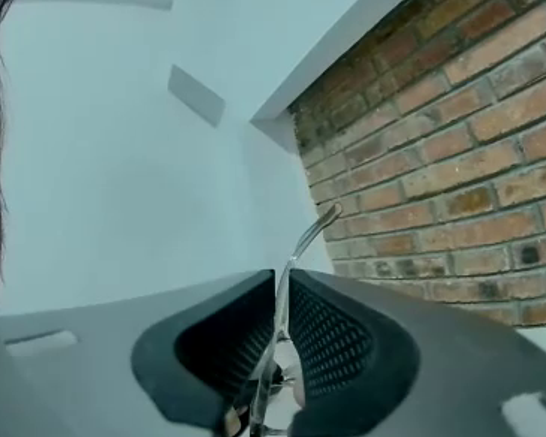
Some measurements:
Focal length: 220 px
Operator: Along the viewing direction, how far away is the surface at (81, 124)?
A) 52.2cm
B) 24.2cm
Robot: A
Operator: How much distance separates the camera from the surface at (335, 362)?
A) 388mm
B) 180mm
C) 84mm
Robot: C
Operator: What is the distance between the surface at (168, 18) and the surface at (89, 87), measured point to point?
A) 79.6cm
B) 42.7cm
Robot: B
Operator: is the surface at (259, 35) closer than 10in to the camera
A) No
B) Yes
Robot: A
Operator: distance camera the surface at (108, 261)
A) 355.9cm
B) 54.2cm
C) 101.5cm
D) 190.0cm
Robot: B
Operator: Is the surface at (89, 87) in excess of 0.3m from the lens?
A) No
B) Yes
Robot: B
